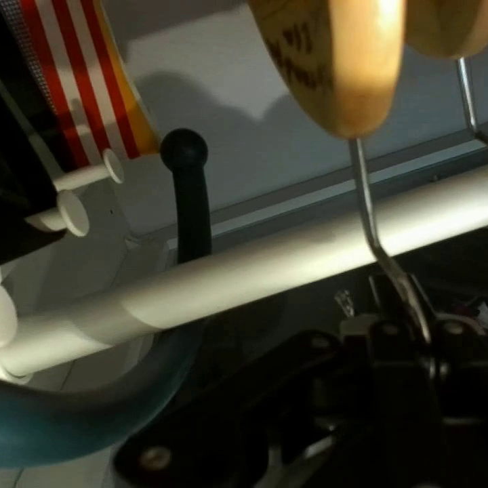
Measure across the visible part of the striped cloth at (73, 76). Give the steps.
Real size ≈ 4.5 cm
Endpoints: (42, 91), (119, 57)
Size in pixels = √((119 - 42)² + (91 - 57)²) = 84 px
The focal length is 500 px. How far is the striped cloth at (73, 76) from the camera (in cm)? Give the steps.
Depth = focal length · real size / size in pixels = 500 · 4.5 / 84 = 26.8 cm
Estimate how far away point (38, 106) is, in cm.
27.7
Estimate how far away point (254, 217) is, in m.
0.47
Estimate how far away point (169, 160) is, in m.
0.30
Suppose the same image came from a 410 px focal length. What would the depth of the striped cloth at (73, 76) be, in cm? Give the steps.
Depth = focal length · real size / size in pixels = 410 · 4.5 / 84 = 22.0 cm
